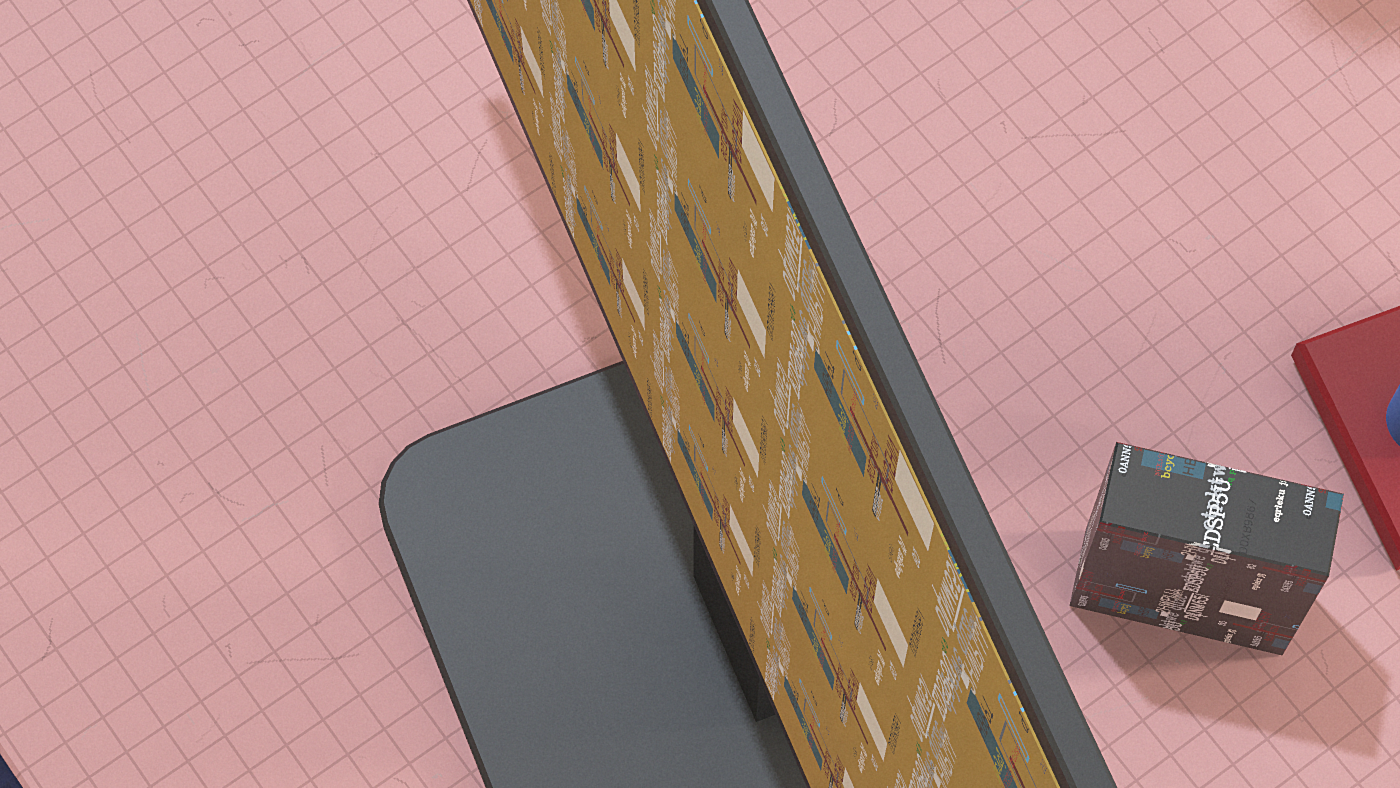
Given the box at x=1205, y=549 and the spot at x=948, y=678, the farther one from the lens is the box at x=1205, y=549.
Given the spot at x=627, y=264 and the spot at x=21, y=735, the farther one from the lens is the spot at x=21, y=735.
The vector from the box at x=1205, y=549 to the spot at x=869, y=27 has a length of 26.3 centimeters.
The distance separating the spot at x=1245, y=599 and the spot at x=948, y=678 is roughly 40.4 centimeters.
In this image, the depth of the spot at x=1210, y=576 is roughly 102.1 centimeters.
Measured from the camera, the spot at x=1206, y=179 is 114.0 centimeters away.
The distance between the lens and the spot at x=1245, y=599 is 103.2 centimeters.
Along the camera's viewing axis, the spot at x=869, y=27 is 116.2 centimeters out.
